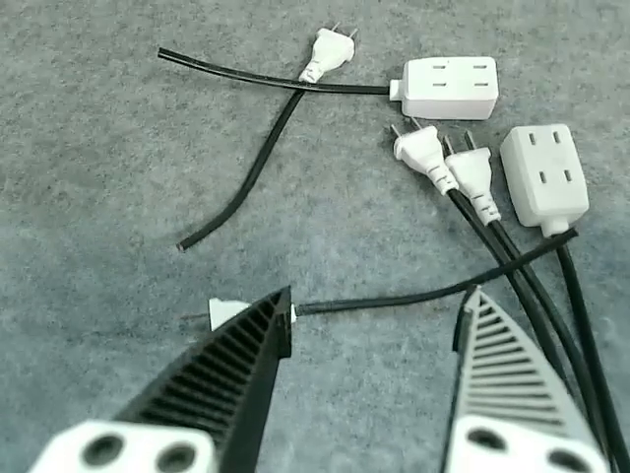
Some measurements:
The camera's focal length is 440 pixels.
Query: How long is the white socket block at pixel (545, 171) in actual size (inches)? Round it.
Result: ~2 inches
